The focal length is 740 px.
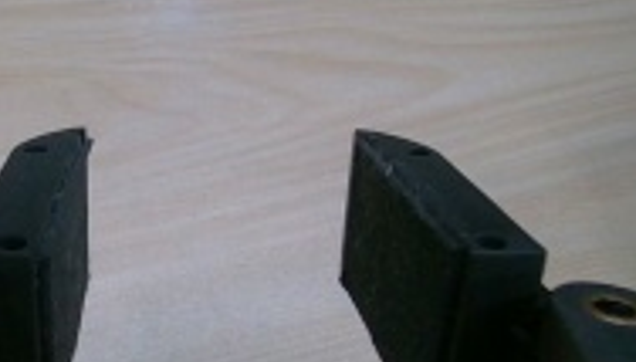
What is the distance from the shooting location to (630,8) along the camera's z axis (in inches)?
13.05

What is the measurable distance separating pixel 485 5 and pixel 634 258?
4.52 inches

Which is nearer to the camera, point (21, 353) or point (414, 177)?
point (21, 353)

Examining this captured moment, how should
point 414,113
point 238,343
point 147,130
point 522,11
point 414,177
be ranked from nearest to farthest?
point 414,177 < point 238,343 < point 147,130 < point 414,113 < point 522,11

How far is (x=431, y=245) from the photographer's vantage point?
89 millimetres

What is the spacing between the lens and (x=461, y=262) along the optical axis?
0.084m

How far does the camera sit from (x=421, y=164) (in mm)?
105

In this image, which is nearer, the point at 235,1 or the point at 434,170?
the point at 434,170

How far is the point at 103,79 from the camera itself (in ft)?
0.703

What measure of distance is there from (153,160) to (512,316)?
134 millimetres

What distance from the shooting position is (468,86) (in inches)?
10.44

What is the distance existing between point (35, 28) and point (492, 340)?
0.182 metres

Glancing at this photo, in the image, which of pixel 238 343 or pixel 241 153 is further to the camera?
pixel 241 153

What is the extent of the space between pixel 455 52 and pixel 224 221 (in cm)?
12.1

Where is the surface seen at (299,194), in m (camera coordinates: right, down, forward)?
(-0.006, 0.004, 0.210)

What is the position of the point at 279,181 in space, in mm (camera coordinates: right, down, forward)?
(-12, 0, 211)

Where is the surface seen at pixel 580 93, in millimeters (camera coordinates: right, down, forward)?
(90, -31, 283)

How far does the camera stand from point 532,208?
237 millimetres

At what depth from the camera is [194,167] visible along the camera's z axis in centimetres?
20.4

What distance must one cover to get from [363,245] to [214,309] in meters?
0.076

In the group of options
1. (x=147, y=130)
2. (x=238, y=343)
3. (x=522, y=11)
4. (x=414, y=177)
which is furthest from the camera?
(x=522, y=11)

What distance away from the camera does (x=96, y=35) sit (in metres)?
0.225

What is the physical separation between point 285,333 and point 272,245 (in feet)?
0.084
